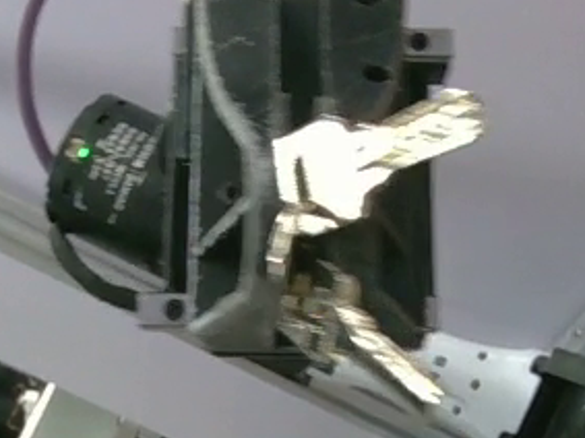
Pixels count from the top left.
**Which would the camera see as farther away: pixel 27,215 or pixel 205,362?**
Pixel 205,362.

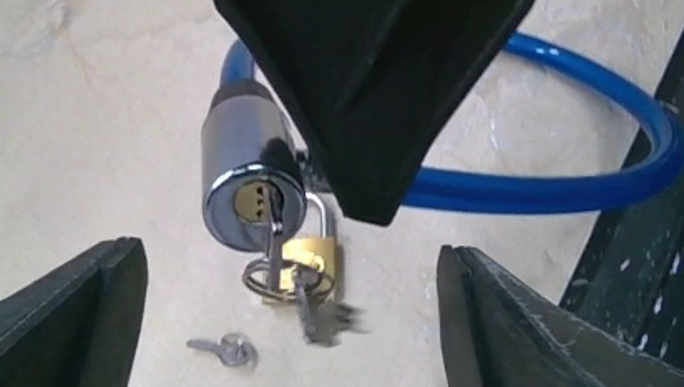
**Which would the camera see as farther away: pixel 603,19 or pixel 449,29?**
Pixel 603,19.

